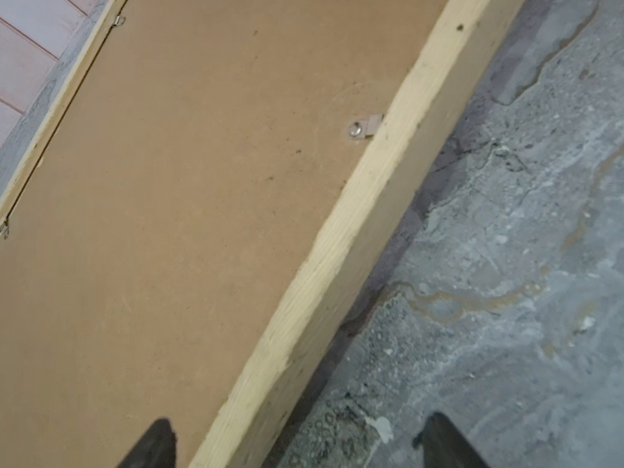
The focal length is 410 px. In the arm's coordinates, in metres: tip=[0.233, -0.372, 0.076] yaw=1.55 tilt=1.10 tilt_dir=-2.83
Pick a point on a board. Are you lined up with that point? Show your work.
Board: at (197, 215)
Spot straight below the gripper: (397, 448)
Gap right in the picture ≈ -0.077 m
Gap up in the picture ≈ 0.095 m
Picture right, in the arm's axes = (cos(yaw), sin(yaw)) = (cos(1.55), sin(1.55)) = (0.021, 1.000)
Picture up, in the arm's axes = (-sin(yaw), cos(yaw)) = (-1.000, 0.021)
Move = gap right * picture right + gap up * picture up = -0.077 * (0.021, 1.000) + 0.095 * (-1.000, 0.021) = (-0.097, -0.075) m
New position = tip + move = (0.233, -0.372) + (-0.097, -0.075) = (0.136, -0.447) m
Distance to move = sqrt((-0.097)^2 + (-0.075)^2) = 0.123 m
Lined up (within 0.02 m)? 0.123 >= 0.02, so no
